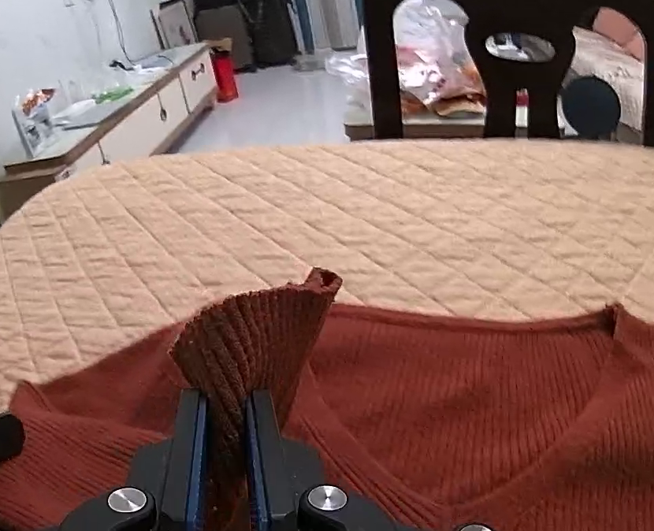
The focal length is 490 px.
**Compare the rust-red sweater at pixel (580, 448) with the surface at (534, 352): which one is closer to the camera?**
That would be the rust-red sweater at pixel (580, 448).

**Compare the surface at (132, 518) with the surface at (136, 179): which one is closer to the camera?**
That would be the surface at (132, 518).

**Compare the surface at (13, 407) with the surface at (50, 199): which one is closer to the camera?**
That would be the surface at (13, 407).

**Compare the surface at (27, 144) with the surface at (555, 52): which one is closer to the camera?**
That would be the surface at (555, 52).

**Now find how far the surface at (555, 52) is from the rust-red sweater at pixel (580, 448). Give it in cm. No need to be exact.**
roughly 50 cm

